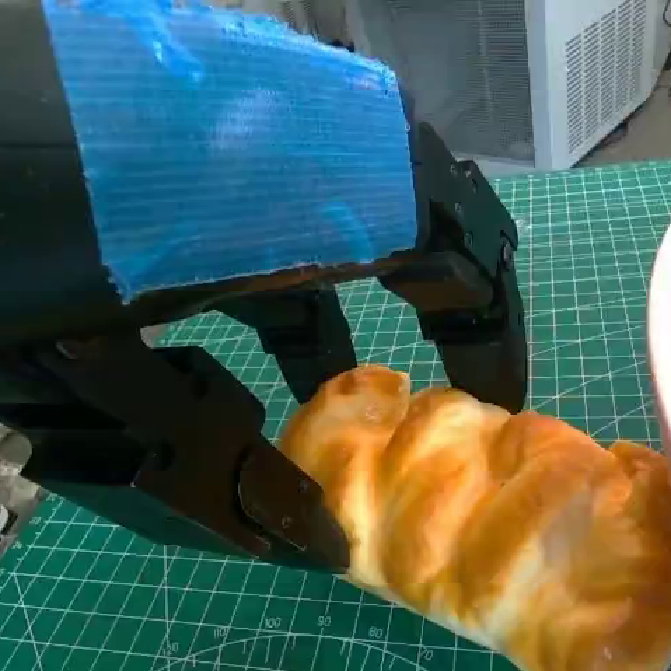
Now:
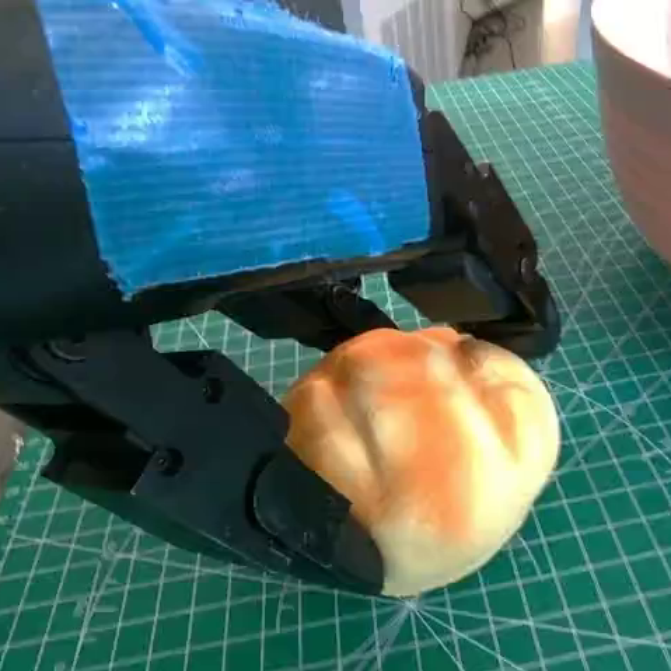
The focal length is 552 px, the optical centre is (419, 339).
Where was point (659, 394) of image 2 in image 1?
out of view
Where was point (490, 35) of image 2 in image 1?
out of view
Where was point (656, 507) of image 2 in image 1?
out of view
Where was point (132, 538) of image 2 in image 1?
out of view
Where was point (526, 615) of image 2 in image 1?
out of view
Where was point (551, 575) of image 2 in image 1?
out of view
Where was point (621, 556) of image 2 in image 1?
out of view
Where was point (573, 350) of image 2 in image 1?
out of view
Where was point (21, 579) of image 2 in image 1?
out of view
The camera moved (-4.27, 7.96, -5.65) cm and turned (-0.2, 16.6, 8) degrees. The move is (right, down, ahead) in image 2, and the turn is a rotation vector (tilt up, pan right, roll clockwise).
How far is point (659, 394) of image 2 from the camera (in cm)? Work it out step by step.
In image 1: out of view, so can't triangulate
Depth by eye ≈ 18.1 cm
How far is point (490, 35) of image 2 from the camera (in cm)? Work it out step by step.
In image 1: out of view, so can't triangulate
Depth by eye ≈ 209.1 cm
